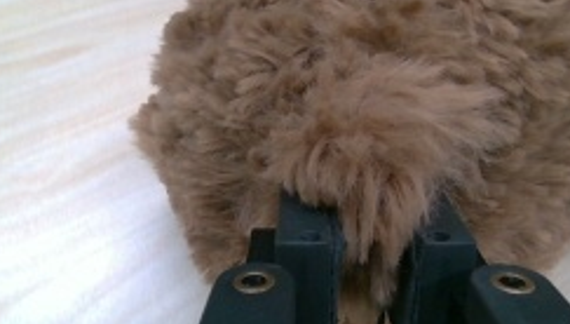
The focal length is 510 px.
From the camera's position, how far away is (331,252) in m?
0.079

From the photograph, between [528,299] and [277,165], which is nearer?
[528,299]

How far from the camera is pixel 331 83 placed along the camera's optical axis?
0.094 metres

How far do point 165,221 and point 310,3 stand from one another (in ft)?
0.426

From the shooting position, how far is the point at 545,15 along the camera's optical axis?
0.318ft

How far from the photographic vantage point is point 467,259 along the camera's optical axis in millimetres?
79

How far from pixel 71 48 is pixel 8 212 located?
0.299 feet

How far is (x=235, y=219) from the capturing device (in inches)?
4.58

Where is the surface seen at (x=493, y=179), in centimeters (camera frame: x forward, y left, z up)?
(10.7, -4.5, -0.4)

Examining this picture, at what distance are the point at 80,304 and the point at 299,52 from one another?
0.462 ft

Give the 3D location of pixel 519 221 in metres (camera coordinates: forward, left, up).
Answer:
(0.116, -0.055, -0.014)

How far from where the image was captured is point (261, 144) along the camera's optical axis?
10.2 cm

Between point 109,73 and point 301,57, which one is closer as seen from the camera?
point 301,57

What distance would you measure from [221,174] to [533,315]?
70mm

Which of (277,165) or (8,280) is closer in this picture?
(277,165)

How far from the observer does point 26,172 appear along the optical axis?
0.727 feet

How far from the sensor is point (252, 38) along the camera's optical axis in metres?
0.108

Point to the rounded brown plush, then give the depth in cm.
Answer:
(421, 97), 9.1 cm
